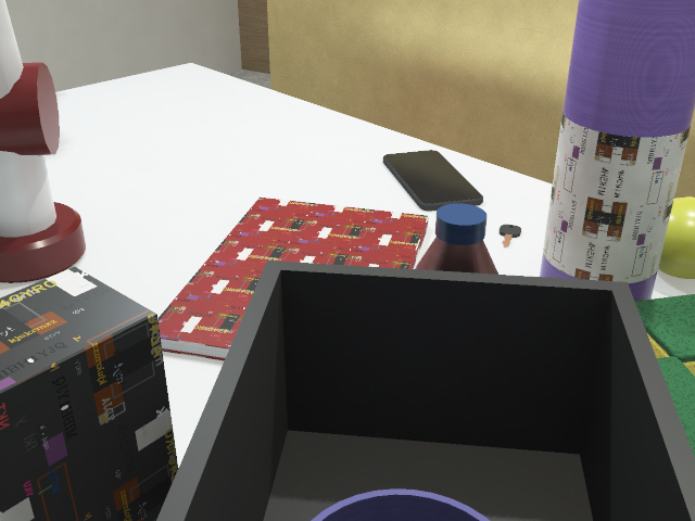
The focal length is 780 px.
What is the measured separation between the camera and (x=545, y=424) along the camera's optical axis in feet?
1.531

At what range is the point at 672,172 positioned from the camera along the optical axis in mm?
546

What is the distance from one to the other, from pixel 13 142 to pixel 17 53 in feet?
0.223

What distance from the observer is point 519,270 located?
67.7 centimetres

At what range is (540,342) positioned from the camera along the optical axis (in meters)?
0.439

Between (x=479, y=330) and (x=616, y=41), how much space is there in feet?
0.705

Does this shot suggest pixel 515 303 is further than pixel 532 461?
No

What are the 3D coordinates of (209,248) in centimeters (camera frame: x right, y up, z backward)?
(-12.6, 1.1, -71.1)

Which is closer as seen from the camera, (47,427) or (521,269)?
(47,427)

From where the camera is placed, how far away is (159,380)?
13.62 inches

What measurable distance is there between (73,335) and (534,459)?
0.287 m

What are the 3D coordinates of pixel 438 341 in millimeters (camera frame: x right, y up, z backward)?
(52, -46, -447)

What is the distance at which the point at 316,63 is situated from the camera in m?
1.305

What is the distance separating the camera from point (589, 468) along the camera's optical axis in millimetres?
447

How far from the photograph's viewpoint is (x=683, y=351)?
0.520 metres

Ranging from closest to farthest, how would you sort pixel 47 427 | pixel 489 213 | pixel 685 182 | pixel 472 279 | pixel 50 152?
1. pixel 47 427
2. pixel 472 279
3. pixel 50 152
4. pixel 489 213
5. pixel 685 182

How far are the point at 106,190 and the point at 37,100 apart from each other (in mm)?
230
